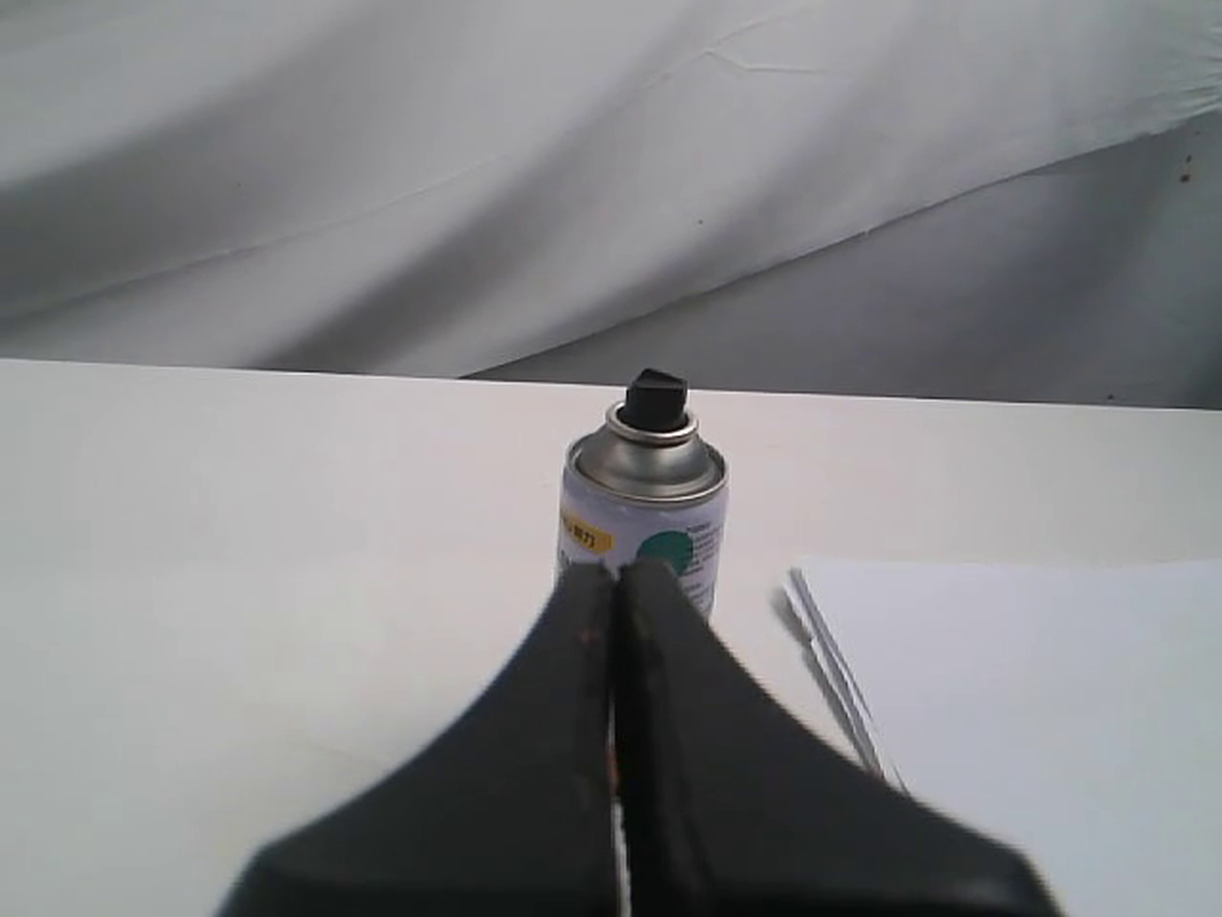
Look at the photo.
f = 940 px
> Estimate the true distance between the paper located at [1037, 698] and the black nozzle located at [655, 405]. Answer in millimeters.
Approx. 244 millimeters
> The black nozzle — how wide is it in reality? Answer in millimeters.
Approx. 22 millimeters
